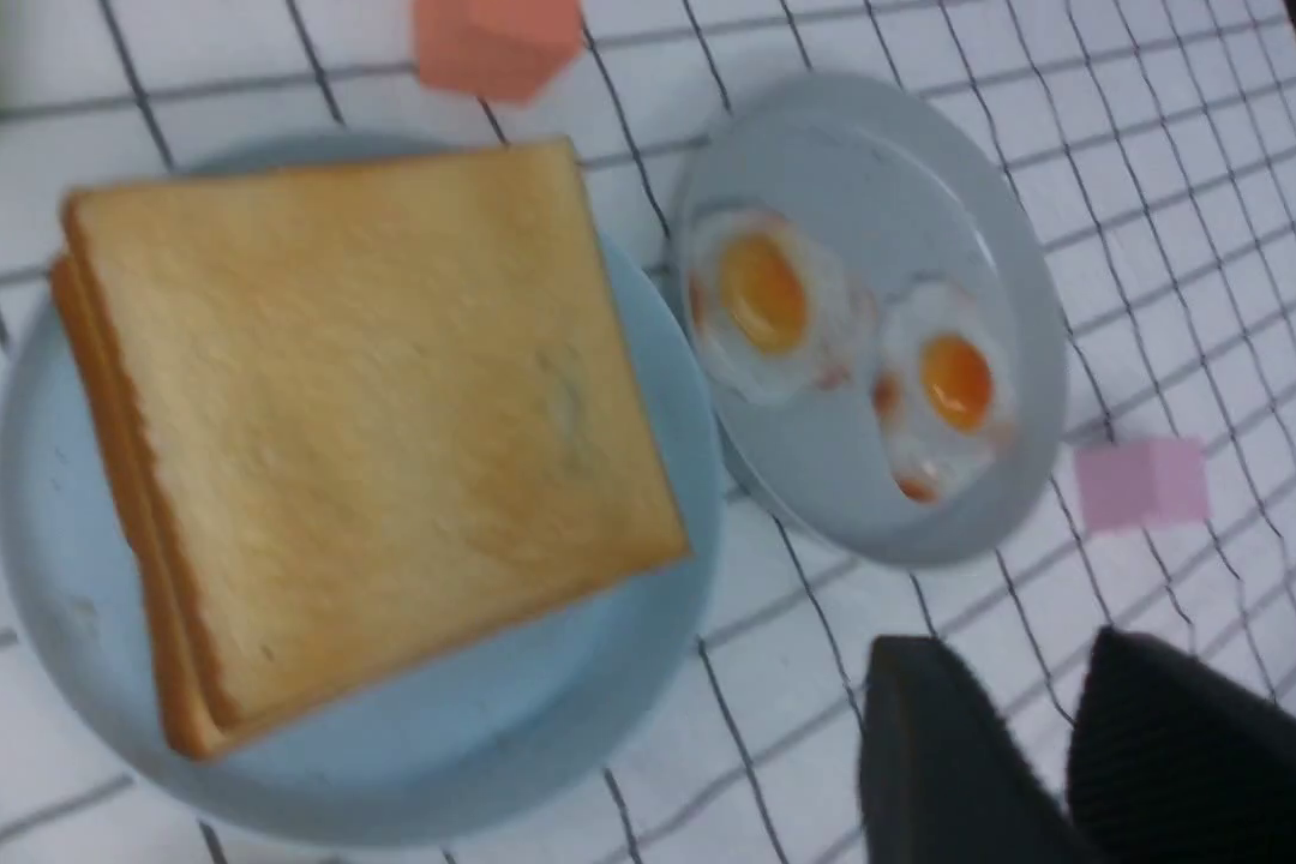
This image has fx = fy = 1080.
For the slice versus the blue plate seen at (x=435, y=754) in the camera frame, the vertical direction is up.
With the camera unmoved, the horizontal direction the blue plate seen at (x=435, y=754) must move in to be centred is right.
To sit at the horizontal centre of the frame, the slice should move right.
